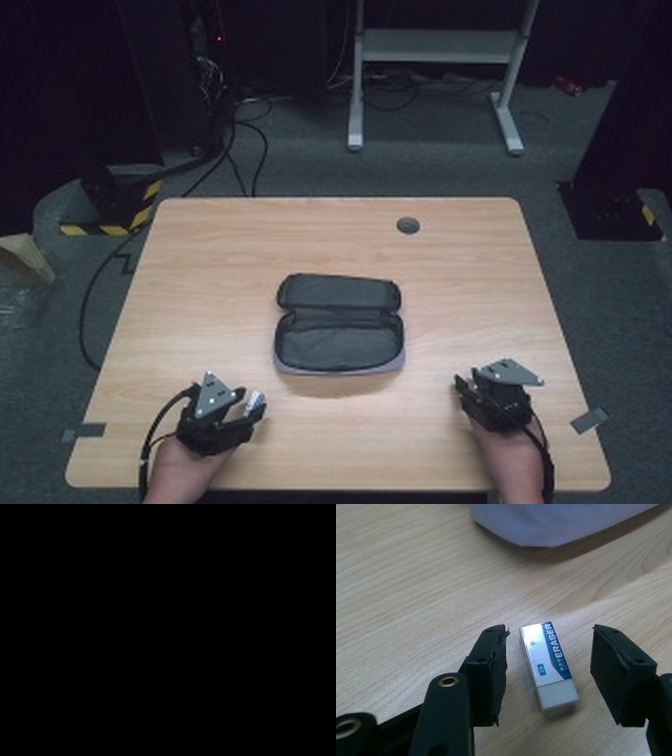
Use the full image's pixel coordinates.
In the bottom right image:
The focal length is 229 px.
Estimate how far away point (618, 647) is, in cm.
7.8
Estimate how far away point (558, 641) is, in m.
0.129
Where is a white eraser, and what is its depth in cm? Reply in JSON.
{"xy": [548, 664], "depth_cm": 10.9}
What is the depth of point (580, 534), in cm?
13.4
